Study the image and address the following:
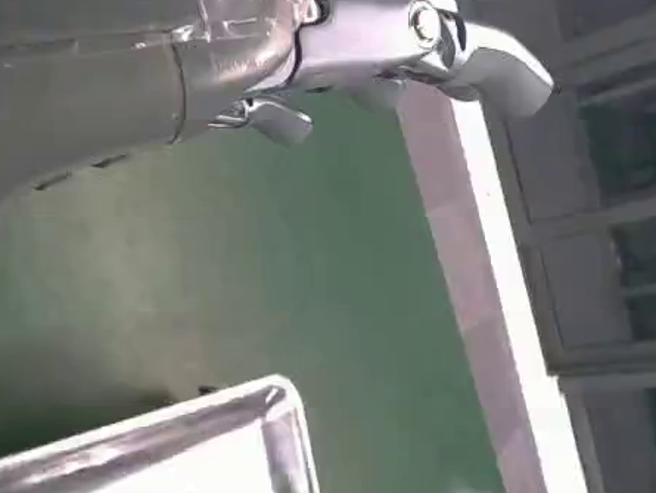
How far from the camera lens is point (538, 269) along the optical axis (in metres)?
2.167

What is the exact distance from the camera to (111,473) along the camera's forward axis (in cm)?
28.0

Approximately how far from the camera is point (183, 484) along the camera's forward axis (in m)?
0.300

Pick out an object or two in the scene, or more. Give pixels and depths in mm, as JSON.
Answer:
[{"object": "scale pan", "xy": [192, 484], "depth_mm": 303}]

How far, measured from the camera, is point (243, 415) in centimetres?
32.2

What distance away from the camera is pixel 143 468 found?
0.949ft
